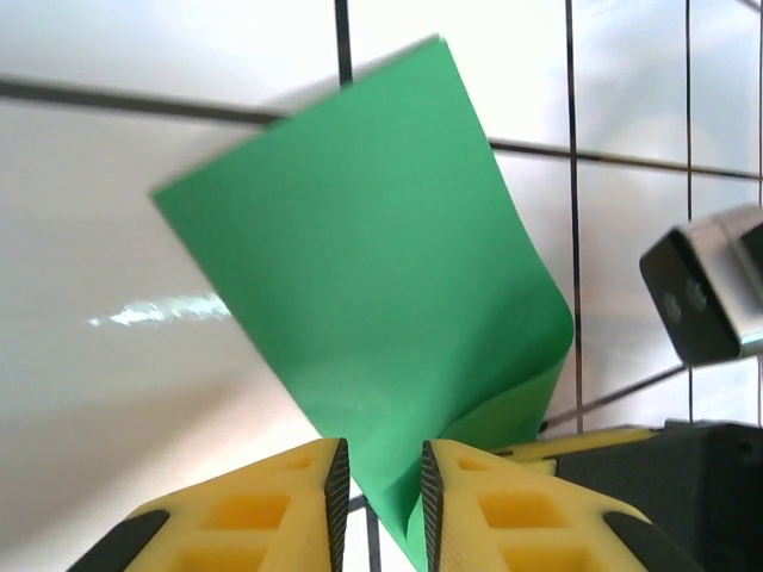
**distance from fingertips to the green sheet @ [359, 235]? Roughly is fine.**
about 6cm

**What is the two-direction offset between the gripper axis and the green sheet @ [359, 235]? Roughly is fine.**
left: 1cm, up: 3cm

